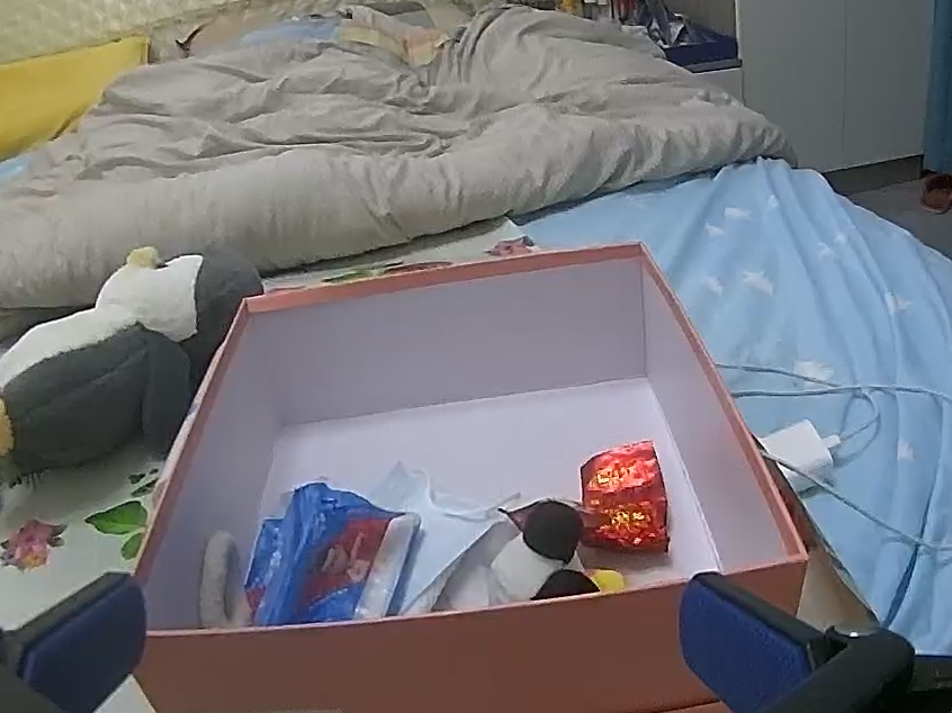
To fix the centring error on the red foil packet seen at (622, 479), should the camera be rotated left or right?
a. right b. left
a.
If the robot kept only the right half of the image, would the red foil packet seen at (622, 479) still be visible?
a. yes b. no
a.
